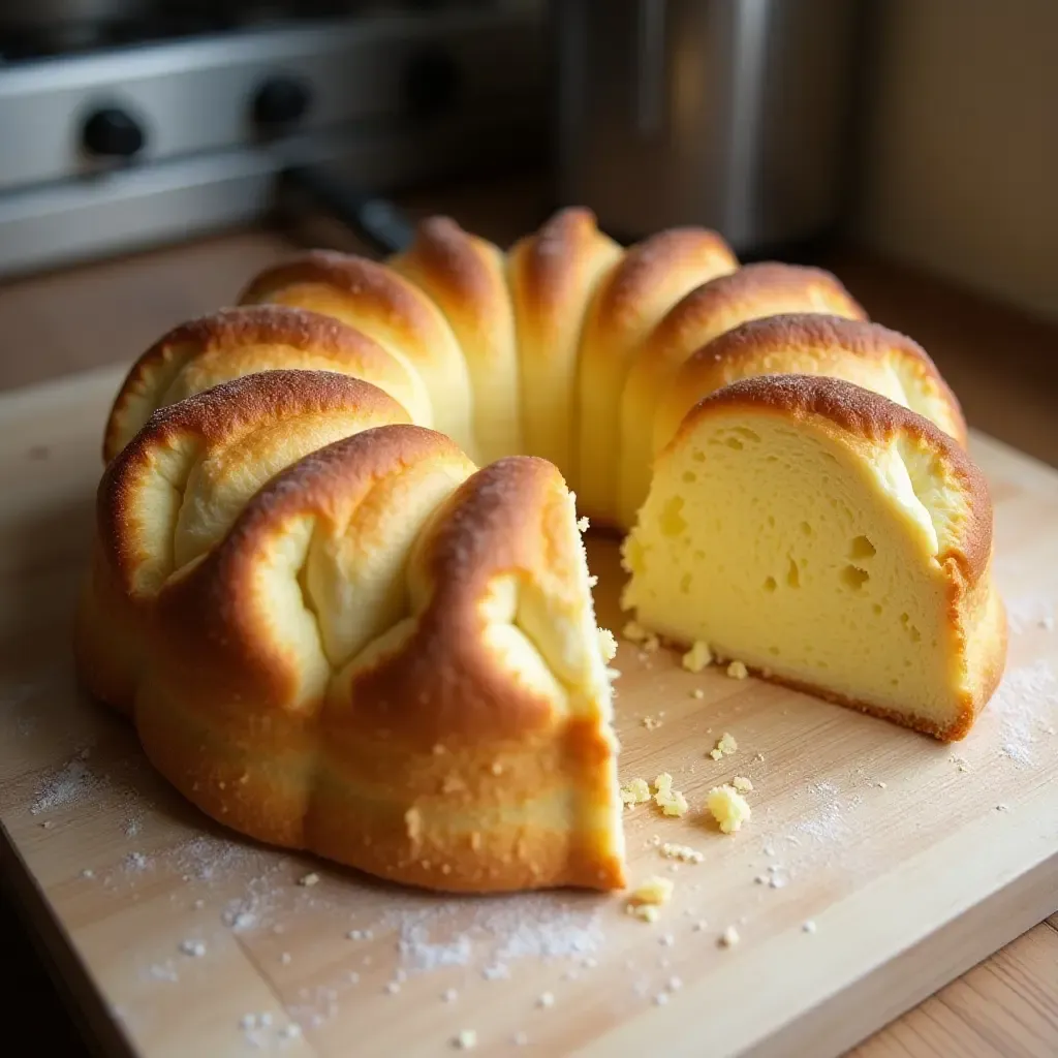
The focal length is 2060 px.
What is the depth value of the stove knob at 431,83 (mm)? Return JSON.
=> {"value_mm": 1013}
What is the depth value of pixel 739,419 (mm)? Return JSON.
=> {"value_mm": 648}
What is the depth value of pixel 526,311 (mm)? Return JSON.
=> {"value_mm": 733}
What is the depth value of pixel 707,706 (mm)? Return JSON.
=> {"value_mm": 659}
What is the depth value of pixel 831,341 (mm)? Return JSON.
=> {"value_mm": 675}
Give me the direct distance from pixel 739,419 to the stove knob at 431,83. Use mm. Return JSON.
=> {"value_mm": 425}
